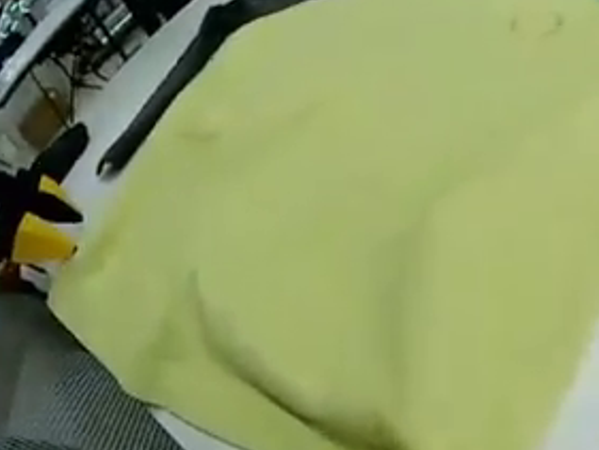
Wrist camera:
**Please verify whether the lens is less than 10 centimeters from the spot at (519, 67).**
no

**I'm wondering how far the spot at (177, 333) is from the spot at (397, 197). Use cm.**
Best guess: 13.1 centimeters.

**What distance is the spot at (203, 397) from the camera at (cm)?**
19.7 centimeters from the camera.

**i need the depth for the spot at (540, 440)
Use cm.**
The spot at (540, 440) sits about 11.6 centimeters away.

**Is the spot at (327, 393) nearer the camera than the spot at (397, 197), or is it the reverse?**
That would be the spot at (327, 393).

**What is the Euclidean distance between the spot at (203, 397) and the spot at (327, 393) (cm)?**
Estimated: 6.7 centimeters.

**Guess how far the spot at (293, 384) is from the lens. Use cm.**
17.5 centimeters from the camera.

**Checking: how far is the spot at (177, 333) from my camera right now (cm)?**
Estimated at 22.7 centimeters.

